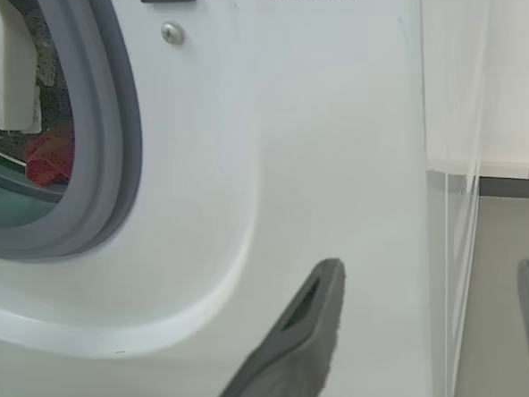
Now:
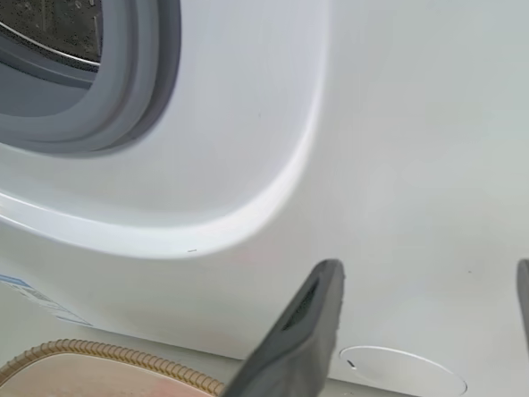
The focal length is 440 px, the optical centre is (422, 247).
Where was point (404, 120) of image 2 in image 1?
[316, 262]
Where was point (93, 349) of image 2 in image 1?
out of view
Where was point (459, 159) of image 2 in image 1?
[358, 291]
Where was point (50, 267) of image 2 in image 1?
out of view
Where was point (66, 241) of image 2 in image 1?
out of view
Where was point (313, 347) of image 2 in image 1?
on the gripper
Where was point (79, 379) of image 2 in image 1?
out of view
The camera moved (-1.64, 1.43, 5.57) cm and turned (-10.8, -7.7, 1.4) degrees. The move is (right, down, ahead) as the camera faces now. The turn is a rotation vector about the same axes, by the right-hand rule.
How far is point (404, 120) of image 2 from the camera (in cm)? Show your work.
In image 1: (316, 262)
Lens distortion: small
Corrected for the turn = (316, 262) rotated by (10.8, 7.7, -1.4) degrees = (376, 181)
Shift in y = 181 − 120 = 61 px
Pixels from centre = 181 − 247 = -66 px
Depth = (focal length × move down − pixels from centre × move ahead) ÷ shift = (440 × 1.43 − (-66) × 5.57) ÷ 61 = (629.2 − (-367.62)) ÷ 61 = 996.82 ÷ 61 = 16.3 cm
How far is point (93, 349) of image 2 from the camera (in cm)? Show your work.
In image 1: out of view, so can't triangulate
Estimated depth ≈ 37.5 cm
